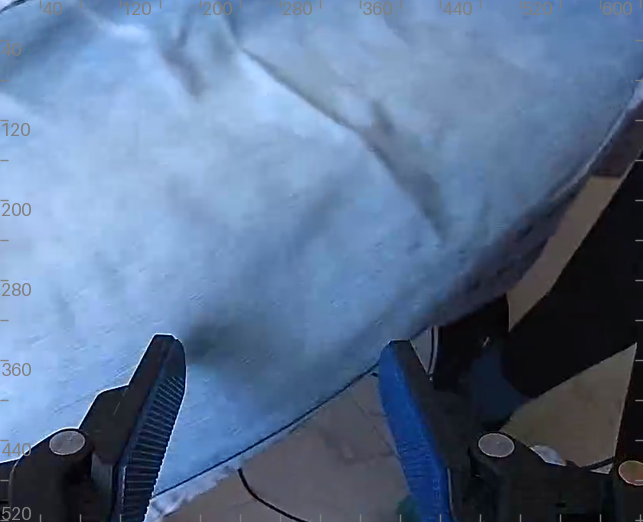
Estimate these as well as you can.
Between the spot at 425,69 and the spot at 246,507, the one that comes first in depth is the spot at 425,69.
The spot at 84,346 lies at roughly 14.5 cm from the camera.
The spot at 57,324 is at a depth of 14.5 cm.
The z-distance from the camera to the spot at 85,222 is 15.2 cm.
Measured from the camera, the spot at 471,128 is 18.6 cm away.
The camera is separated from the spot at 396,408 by 10.4 cm.
